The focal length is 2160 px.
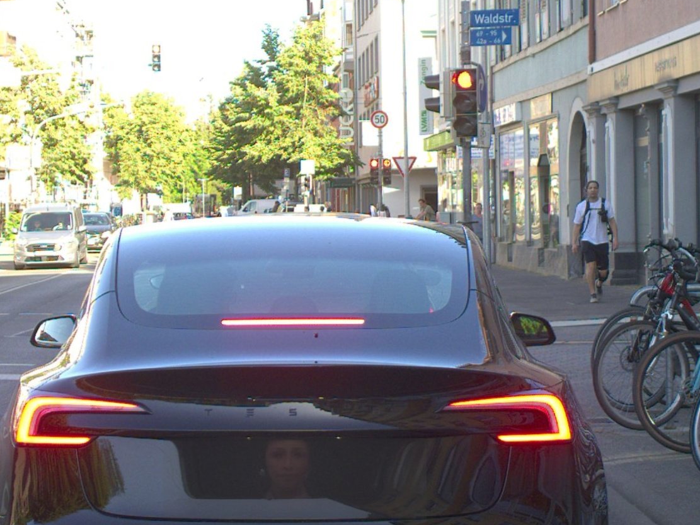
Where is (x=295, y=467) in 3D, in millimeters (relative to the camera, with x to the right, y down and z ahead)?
(-146, 543, 5757)

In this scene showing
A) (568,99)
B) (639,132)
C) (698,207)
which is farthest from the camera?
(568,99)

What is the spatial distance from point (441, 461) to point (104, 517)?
3.03 feet

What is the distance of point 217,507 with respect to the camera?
5698 millimetres

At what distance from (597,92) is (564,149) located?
4.98m

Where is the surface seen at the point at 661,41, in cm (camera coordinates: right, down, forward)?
(503, -356, 3503)

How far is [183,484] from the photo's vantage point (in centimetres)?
575

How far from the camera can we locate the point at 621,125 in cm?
3916

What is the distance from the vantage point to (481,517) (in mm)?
5617

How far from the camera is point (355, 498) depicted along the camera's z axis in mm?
5759

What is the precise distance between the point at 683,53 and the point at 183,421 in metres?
28.0

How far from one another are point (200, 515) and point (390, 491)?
1.69ft

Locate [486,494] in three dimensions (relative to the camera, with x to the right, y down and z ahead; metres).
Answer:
(0.36, 0.61, 5.77)

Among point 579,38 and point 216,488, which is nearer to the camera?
point 216,488

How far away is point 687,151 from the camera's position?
107ft

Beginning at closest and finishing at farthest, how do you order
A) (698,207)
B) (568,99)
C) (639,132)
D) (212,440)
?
(212,440) < (698,207) < (639,132) < (568,99)

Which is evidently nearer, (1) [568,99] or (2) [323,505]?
(2) [323,505]

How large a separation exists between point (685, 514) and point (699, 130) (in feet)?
73.9

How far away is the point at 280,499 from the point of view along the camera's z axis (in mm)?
5706

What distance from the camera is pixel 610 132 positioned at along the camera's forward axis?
39.3 metres

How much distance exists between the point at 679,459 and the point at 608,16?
28222 mm

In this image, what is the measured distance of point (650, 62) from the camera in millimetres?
35720

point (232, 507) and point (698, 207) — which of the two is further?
point (698, 207)
